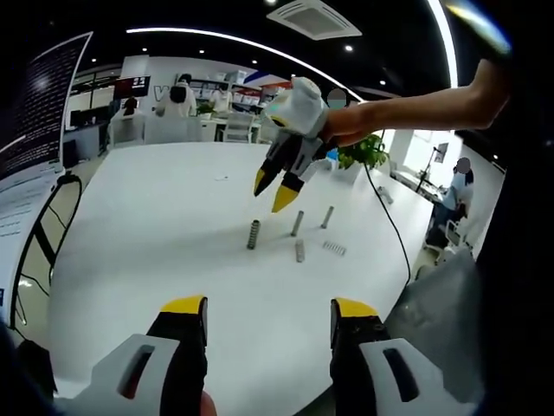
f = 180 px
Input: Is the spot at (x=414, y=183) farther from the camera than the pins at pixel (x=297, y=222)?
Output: Yes
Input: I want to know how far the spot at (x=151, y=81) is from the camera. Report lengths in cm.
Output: 317.5 cm
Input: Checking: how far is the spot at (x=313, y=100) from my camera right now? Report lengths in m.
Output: 0.195 m
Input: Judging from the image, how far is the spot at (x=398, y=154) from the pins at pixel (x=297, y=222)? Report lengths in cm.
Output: 579.8 cm
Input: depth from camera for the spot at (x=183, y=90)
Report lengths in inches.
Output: 66.7 in
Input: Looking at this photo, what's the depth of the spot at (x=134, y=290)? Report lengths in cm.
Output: 18.8 cm
